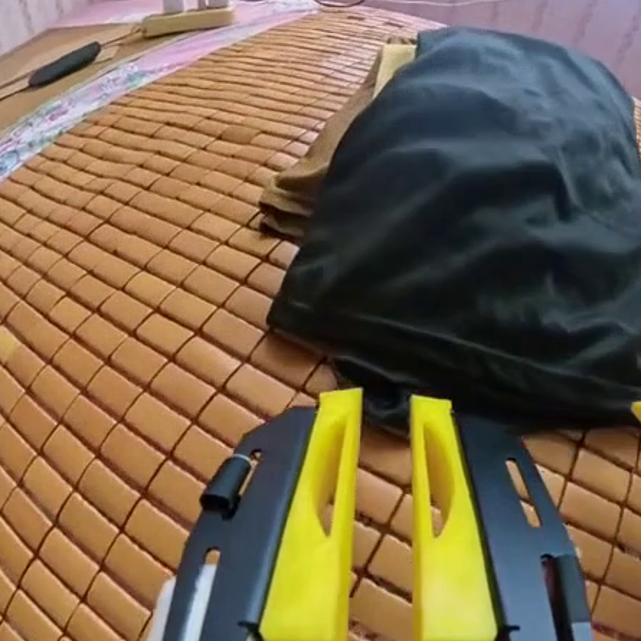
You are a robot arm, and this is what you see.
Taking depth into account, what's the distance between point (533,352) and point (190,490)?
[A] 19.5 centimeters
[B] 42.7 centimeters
[A] 19.5 centimeters

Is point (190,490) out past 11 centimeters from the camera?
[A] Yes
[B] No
[A] Yes

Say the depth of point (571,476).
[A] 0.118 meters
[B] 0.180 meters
[B] 0.180 meters

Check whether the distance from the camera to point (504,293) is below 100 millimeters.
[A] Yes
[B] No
[B] No

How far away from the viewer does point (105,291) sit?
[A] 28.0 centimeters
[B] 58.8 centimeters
[A] 28.0 centimeters

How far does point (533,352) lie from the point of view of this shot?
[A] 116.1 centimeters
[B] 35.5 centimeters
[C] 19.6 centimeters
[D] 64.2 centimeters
[C] 19.6 centimeters

